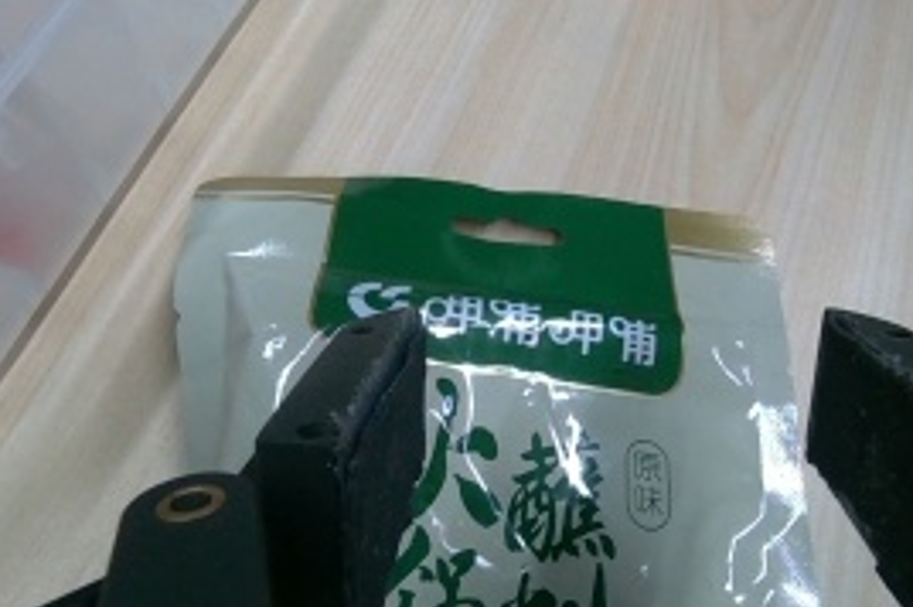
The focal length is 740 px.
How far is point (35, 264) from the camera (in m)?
0.137
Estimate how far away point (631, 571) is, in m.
0.133
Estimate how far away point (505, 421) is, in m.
0.137
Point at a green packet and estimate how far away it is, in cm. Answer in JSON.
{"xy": [601, 598], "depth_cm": 13.0}
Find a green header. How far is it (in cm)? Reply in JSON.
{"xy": [556, 308], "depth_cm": 15.0}
